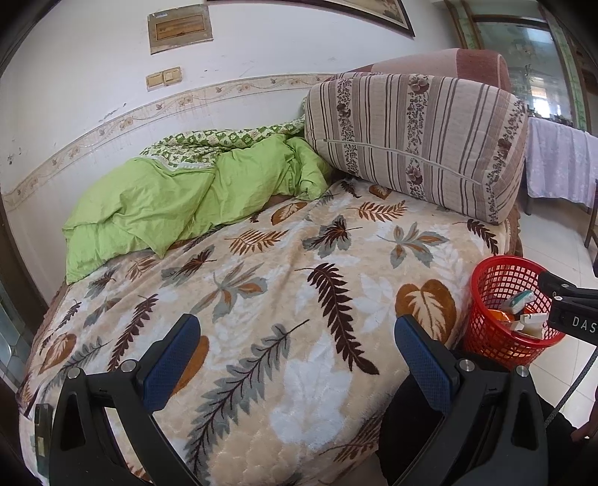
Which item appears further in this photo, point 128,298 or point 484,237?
point 128,298

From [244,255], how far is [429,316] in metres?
0.39

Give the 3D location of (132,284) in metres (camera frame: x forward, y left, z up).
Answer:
(0.476, 0.428, -0.091)

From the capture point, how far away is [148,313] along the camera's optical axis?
36.9 cm

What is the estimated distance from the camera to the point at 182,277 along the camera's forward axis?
0.47 m

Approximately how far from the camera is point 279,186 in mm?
840

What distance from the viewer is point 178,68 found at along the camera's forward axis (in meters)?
0.72

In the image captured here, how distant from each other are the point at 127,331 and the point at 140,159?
661 millimetres

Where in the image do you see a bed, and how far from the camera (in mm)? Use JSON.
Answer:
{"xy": [299, 299], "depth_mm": 350}

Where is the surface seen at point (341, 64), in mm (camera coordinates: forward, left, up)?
(1120, -284, 1201)

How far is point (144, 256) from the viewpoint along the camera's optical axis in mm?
606

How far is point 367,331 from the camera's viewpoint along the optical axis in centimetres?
27.0

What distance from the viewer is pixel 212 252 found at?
0.57 metres

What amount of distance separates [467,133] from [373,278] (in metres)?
0.39

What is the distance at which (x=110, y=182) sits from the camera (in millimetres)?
589

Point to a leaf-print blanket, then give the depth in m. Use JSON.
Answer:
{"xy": [261, 283], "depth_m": 0.410}

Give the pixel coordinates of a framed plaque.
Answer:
[180,26]

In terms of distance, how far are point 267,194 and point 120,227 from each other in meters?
0.52

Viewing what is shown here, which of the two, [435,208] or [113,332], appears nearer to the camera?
[113,332]
